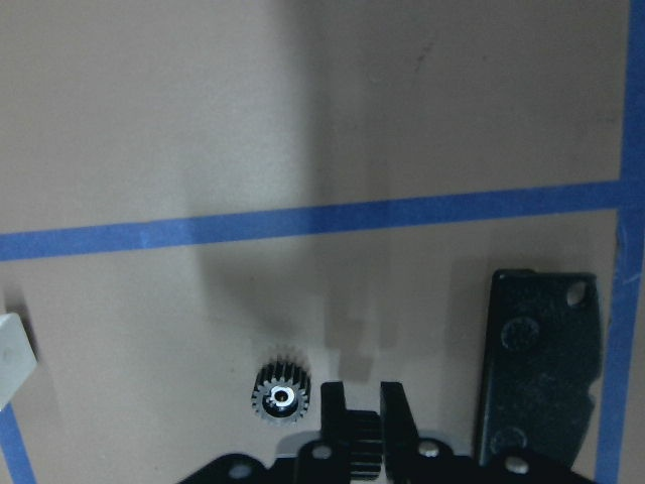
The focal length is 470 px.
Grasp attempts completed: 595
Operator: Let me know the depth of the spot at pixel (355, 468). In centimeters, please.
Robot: 14.2
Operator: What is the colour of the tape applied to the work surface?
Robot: The tape is blue.
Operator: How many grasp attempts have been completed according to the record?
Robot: 595 grasp attempts.
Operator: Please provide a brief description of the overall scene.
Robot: The photograph shows a flat, pale surface divided by strips of tape, with a small toothed gear and a dark, flat, roughly rectangular part resting on it. A gripper extends into view from the bottom edge, and part of a pale object is visible at the left edge.
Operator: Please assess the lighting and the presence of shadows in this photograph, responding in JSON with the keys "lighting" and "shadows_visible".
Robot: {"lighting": "dim", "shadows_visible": true}
